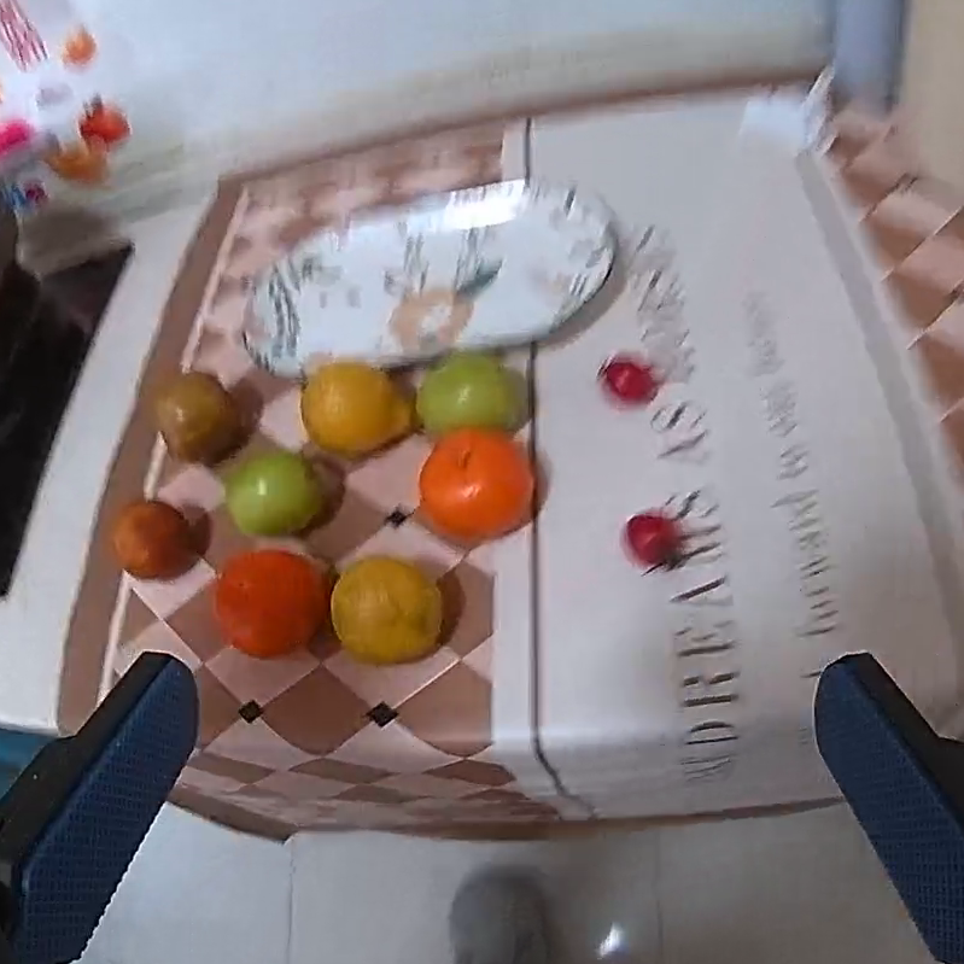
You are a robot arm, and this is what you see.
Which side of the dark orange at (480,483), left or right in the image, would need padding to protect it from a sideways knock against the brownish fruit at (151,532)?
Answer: Left.
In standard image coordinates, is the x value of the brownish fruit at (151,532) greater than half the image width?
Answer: No.
